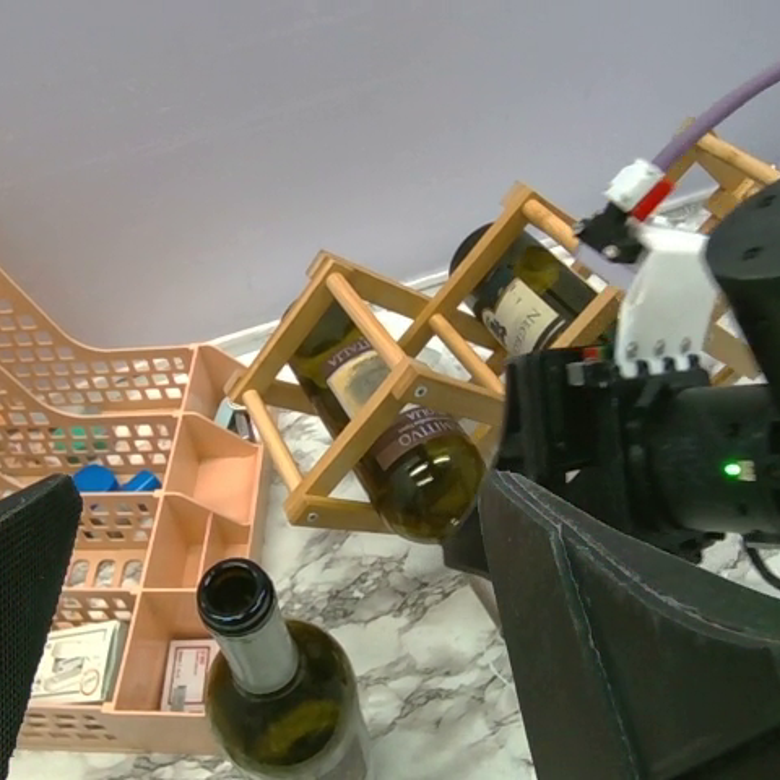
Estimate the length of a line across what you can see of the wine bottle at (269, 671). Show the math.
Physical size: about 6.6 cm
Edge pixels: (207, 676), (350, 665)
Size in pixels = sqrt((350 - 207)^2 + (676 - 665)^2) = 143 px
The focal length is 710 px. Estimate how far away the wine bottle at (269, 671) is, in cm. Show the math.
Distance = focal length * physical size / size in pixels = 710 * 6.6 / 143 = 32.8 cm
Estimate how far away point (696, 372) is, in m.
0.299
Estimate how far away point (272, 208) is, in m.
0.689
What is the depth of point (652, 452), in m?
0.270
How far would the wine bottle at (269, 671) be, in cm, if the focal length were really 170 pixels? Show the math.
Distance = focal length * physical size / size in pixels = 170 * 6.6 / 143 = 7.8 cm
